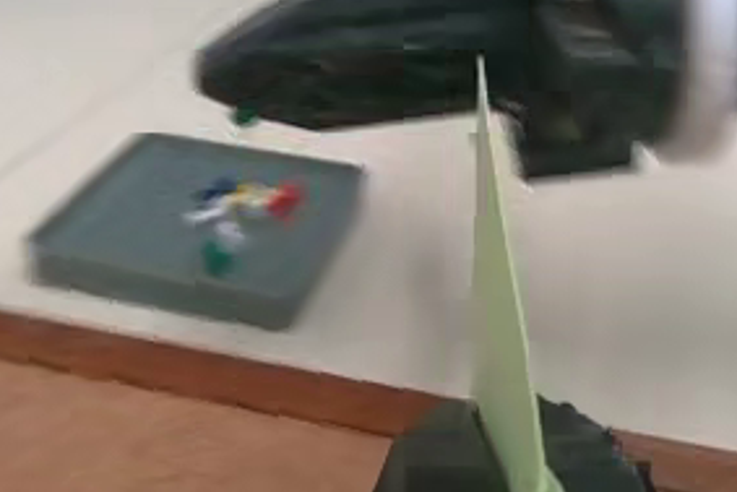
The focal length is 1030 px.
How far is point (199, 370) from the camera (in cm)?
26.3
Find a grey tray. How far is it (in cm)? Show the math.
Position in the image: (118, 243)
Endpoints: (65, 202), (334, 251)
Size in pixels = √((334 - 65)² + (251 - 202)²) = 273 px
Actual size ≈ 9.2 cm
Distance from the camera = focal length · actual size / size in pixels = 1030 · 9.2 / 273 = 34.7 cm
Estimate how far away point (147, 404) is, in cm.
25.5
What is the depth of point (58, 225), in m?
0.328
